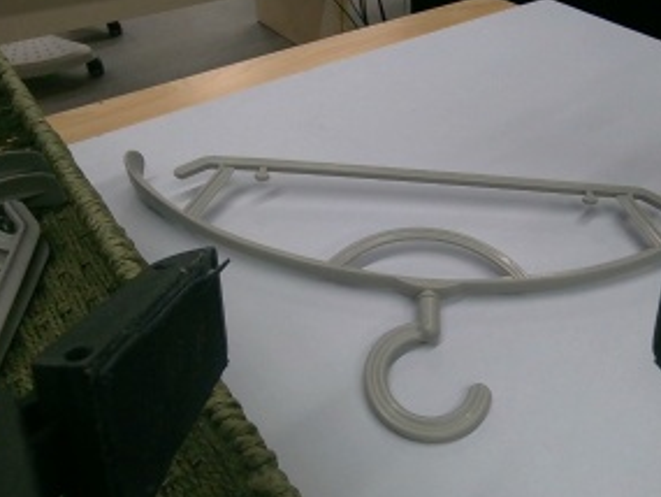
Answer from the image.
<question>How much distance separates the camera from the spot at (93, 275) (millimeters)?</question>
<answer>300 mm.</answer>
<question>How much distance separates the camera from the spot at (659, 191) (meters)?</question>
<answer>0.35 m.</answer>
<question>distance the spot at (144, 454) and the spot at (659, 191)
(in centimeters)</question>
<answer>40 cm.</answer>
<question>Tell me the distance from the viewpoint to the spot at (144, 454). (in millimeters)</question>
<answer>73 mm.</answer>
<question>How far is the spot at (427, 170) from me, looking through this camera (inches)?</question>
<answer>15 in.</answer>
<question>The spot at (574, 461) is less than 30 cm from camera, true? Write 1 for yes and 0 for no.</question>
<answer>1</answer>
